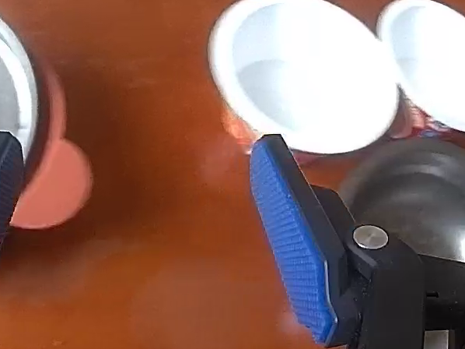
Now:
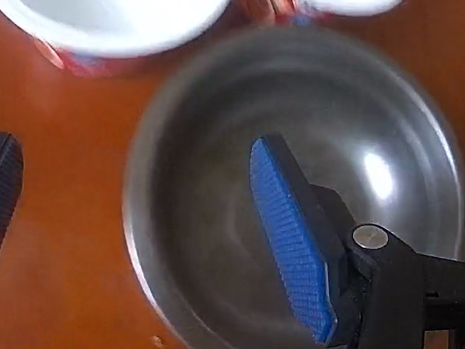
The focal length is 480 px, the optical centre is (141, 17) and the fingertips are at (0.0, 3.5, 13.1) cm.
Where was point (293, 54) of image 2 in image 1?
[420, 160]
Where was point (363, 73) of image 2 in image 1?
out of view
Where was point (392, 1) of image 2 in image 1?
out of view
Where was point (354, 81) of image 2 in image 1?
[461, 183]
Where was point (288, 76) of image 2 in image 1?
[415, 177]
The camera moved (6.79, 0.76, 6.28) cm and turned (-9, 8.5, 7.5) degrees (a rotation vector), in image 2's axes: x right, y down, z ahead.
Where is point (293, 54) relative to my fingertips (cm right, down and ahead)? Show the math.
Match in image 1: (420, 160)
Lens distortion: too large to triangulate
Depth by eye ≈ 19.4 cm
Right of the camera ≈ 6.4 cm
Down from the camera ≈ 1.6 cm
From the fingertips = (right, down, depth) - fingertips = (6.4, 1.6, 19.4) - (0.0, 3.5, 13.1) = (6.4, -1.9, 6.3) cm
Is that point where the fingertips would close? no
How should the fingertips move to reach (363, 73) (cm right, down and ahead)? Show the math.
Match in image 1: out of view, so can't triangulate
Depth by eye ≈ 19.6 cm
Right of the camera ≈ 9.9 cm
Down from the camera ≈ 2.5 cm
From the fingertips = (right, down, depth) - fingertips = (9.9, 2.5, 19.6) - (0.0, 3.5, 13.1) = (9.9, -1.0, 6.5) cm
Is that point where the fingertips would close? no
